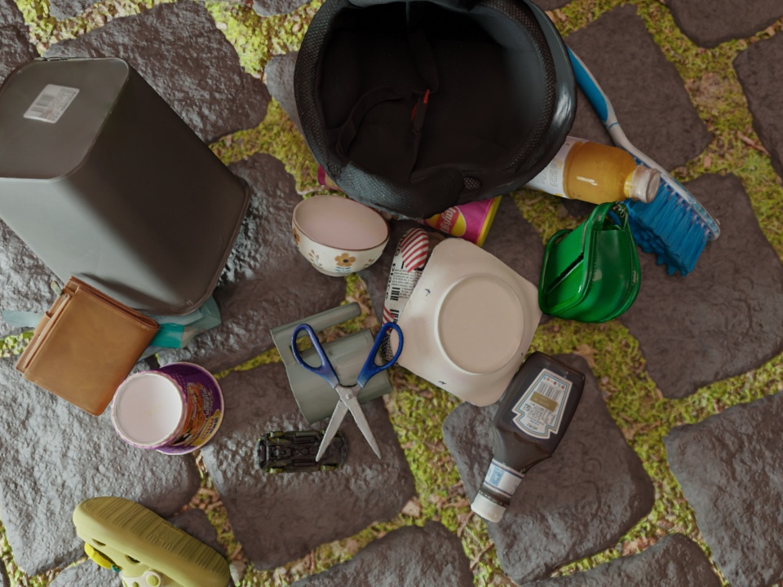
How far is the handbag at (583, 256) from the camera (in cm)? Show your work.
Edge pixels: (600, 204), (600, 323)
Actual size across the line of sight ≈ 13.3 cm
Size in the image = 323 − 204 = 119 px
Focal length ≈ 750 px
Depth = focal length × actual size ÷ size in the image = 750 × 13.3 ÷ 119 = 83.8 cm
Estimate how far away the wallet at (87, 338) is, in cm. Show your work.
Edge pixels: (112, 298), (58, 396)
Actual size across the line of sight ≈ 12.1 cm
Size in the image = √((112 − 58)² + (396 − 298)²) = 112 px
Depth = focal length × actual size ÷ size in the image = 750 × 12.1 ÷ 112 = 81.0 cm
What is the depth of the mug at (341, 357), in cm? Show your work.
Edge pixels: (294, 321), (329, 417)
Actual size across the line of sight ≈ 11.6 cm
Size in the image = √((329 − 294)² + (417 − 321)²) = 102 px
Depth = focal length × actual size ÷ size in the image = 750 × 11.6 ÷ 102 = 85.3 cm
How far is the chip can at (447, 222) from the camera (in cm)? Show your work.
Edge pixels: (318, 182), (495, 214)
Actual size across the line of sight ≈ 21.2 cm
Size in the image = √((495 − 318)² + (214 − 182)²) = 180 px
Depth = focal length × actual size ÷ size in the image = 750 × 21.2 ÷ 180 = 88.3 cm
